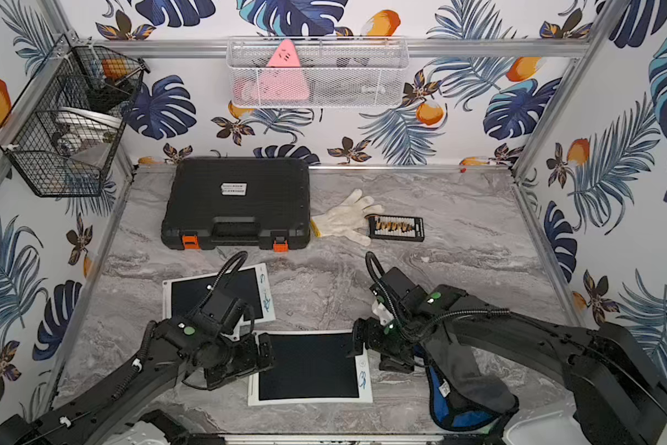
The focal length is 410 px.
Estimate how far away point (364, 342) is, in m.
0.765
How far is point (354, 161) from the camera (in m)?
1.279
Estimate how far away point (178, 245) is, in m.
1.022
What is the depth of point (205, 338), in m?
0.601
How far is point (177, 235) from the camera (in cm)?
100.4
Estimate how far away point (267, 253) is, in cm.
105.2
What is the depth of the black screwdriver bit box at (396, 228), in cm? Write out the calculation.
Real span ≈ 15.2 cm
Endpoints: (366, 226), (425, 230)
Span in the image = √((425 - 366)² + (230 - 226)²) = 59 px
Distance from the camera = focal length × real span / span in the image = 410 × 15.2 / 59 = 105.6 cm
